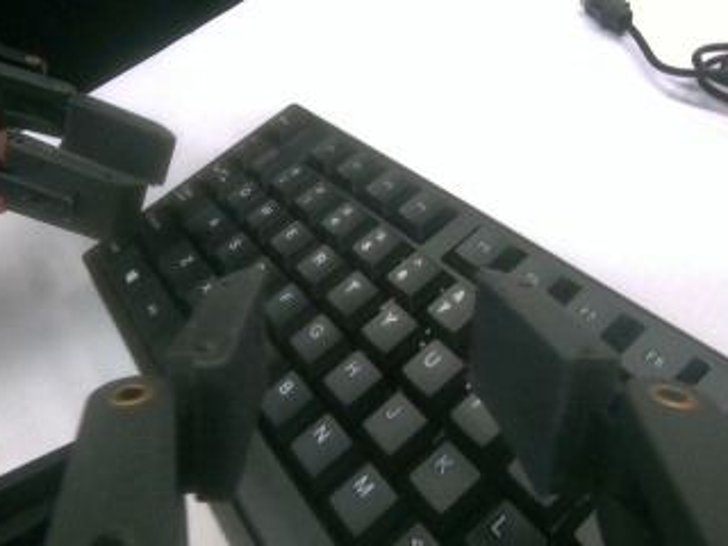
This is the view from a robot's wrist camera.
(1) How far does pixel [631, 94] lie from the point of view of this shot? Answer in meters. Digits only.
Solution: 0.23
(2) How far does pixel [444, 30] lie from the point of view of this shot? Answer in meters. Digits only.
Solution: 0.30
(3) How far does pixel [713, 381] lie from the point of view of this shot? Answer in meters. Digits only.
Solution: 0.13
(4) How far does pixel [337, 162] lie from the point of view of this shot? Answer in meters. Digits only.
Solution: 0.21
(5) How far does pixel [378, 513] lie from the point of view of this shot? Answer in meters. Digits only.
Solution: 0.12
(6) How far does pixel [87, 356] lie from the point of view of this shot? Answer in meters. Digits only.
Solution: 0.20
